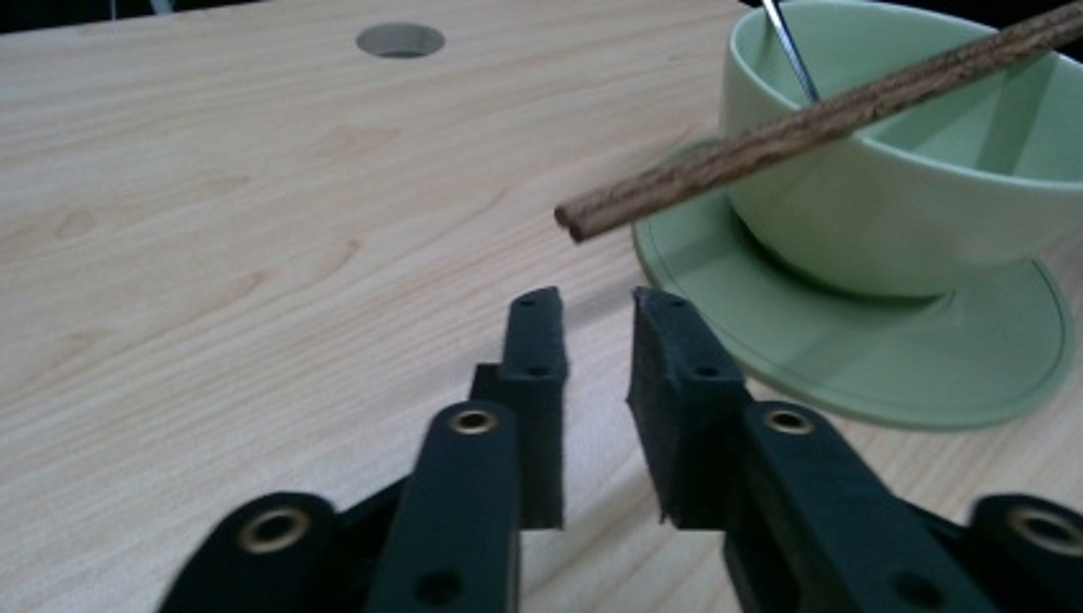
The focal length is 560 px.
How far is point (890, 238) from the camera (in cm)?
15.3
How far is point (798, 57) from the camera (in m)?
0.198
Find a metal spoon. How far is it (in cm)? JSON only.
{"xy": [782, 39], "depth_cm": 19.7}
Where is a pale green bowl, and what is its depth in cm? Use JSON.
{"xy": [908, 210], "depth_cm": 14.3}
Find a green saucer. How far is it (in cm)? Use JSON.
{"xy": [954, 361], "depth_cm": 17.8}
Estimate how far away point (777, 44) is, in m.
0.206
